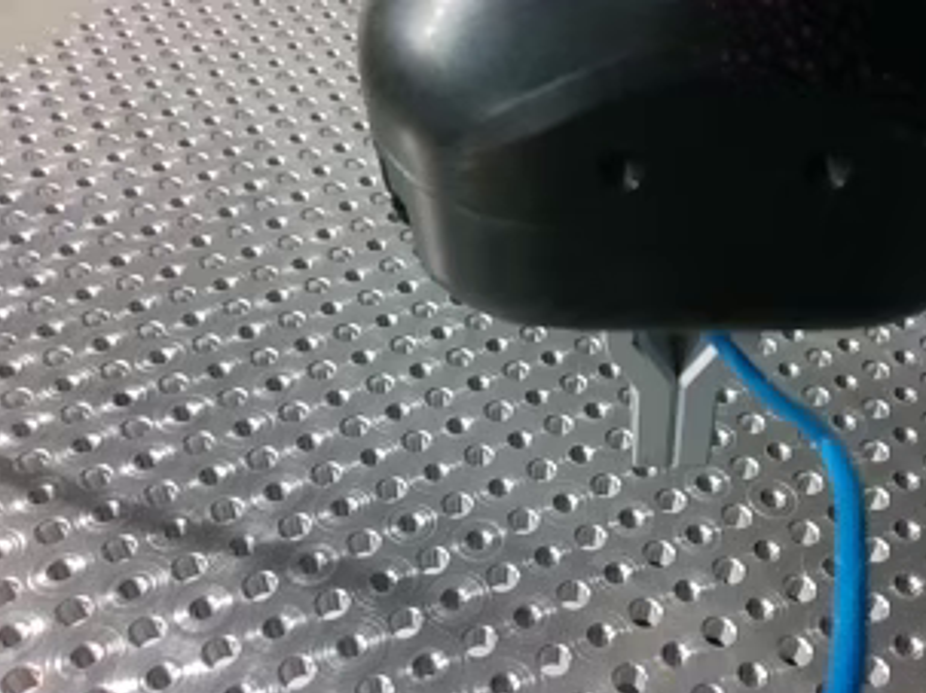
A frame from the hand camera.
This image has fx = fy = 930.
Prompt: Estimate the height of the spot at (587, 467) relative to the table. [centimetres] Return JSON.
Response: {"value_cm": 0.0}

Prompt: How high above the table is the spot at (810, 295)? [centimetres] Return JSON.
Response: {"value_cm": 16.2}

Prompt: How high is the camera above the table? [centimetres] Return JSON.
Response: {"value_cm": 21.6}

